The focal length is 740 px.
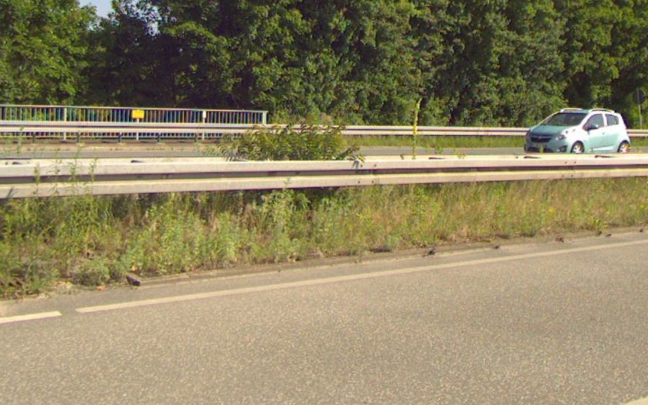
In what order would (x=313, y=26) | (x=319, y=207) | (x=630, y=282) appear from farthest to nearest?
(x=313, y=26), (x=319, y=207), (x=630, y=282)

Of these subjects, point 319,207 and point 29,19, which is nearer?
point 319,207

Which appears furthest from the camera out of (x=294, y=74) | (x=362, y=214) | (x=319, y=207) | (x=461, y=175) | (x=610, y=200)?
(x=294, y=74)

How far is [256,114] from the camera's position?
29.6 meters

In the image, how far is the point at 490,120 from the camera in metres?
36.3

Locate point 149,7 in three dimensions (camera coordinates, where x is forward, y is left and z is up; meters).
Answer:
(31.78, 7.77, 8.31)

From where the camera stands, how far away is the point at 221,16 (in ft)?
95.3

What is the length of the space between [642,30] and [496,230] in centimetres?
3816

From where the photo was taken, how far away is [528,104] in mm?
37540

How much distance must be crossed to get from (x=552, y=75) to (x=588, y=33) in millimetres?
2673

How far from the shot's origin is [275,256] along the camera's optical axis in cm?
748

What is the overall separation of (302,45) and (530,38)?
10779 millimetres

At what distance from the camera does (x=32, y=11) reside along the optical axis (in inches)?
977

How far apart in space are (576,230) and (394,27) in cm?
2187

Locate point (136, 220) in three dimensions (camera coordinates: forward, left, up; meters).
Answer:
(7.67, 1.96, -0.19)

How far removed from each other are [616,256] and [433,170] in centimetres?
240

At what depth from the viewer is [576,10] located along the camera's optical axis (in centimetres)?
3841

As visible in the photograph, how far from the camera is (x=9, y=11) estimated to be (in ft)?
70.9

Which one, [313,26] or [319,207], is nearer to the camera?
[319,207]

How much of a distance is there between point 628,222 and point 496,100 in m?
26.9

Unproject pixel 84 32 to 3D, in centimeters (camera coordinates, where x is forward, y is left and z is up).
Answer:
(2790, 944, 638)

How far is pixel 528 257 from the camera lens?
8597 mm

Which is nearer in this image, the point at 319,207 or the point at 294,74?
the point at 319,207
